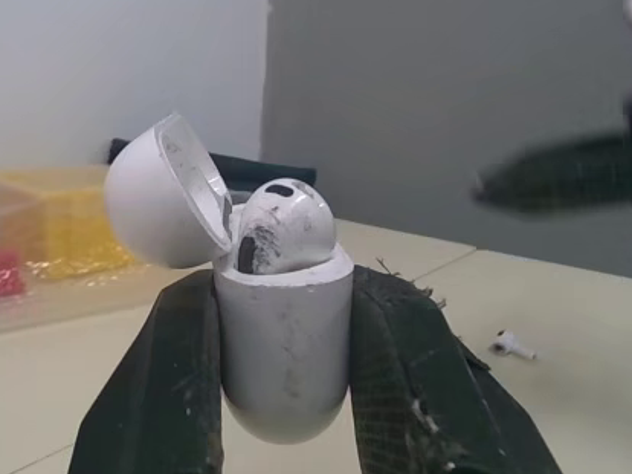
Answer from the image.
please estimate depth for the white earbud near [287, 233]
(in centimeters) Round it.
8
